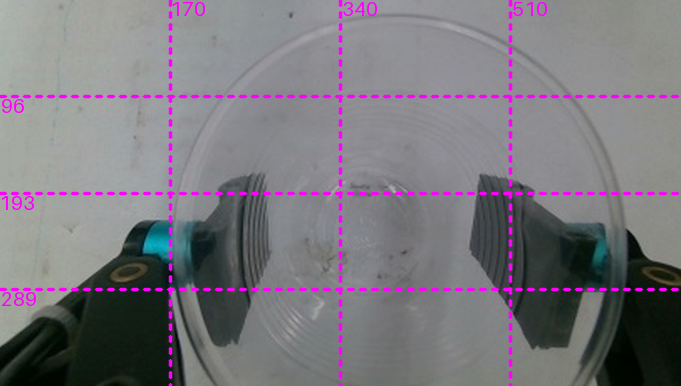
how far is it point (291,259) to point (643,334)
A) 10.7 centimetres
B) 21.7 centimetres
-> A
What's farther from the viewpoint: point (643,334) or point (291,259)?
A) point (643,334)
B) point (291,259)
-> B
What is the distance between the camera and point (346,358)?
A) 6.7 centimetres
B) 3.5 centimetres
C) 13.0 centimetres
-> C
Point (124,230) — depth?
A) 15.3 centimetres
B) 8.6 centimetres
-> A
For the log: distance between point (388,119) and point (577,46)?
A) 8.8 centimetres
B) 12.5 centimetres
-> A
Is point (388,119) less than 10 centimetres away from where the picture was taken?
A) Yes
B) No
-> B
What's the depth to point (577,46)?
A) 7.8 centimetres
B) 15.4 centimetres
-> B
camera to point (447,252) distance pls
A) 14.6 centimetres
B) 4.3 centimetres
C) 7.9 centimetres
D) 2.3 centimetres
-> A
